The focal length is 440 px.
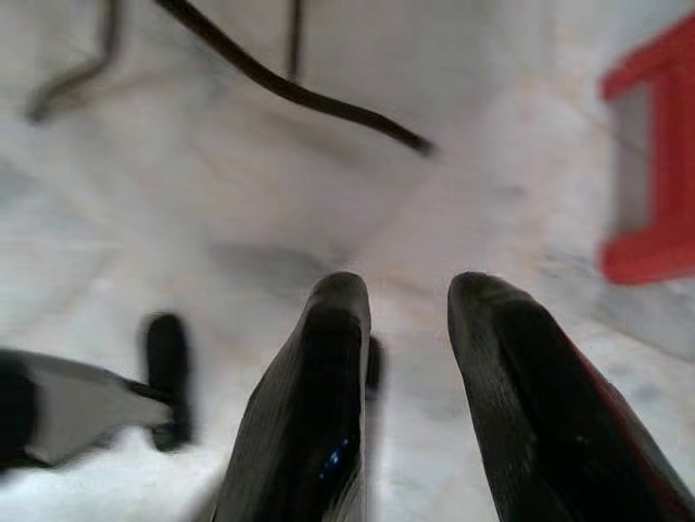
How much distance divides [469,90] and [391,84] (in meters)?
0.14

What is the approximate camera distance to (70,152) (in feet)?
2.46

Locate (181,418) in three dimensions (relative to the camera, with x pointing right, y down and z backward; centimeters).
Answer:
(-23.6, 22.5, -61.3)

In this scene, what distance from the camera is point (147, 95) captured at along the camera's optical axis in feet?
2.50

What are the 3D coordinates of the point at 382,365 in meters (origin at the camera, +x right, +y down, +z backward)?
(0.047, 0.155, -0.628)

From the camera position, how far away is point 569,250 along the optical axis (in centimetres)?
65.3

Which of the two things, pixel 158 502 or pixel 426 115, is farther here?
pixel 426 115

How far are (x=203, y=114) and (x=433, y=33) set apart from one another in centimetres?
43.3

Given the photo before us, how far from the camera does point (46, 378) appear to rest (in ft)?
1.15

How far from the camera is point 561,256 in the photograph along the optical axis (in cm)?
65.1

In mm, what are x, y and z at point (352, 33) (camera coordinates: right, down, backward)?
(4, -402, -784)

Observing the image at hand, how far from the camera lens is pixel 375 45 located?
2.563 feet

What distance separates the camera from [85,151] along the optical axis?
750mm

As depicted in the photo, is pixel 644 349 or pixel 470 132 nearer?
pixel 644 349

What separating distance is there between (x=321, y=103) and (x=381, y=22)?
0.972 feet

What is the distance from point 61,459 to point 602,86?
2.920 feet

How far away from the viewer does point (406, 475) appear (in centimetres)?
60.4

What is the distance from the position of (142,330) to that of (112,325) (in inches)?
1.88

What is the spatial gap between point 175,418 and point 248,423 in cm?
62.0

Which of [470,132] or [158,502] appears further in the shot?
[470,132]

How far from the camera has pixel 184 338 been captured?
0.64 m
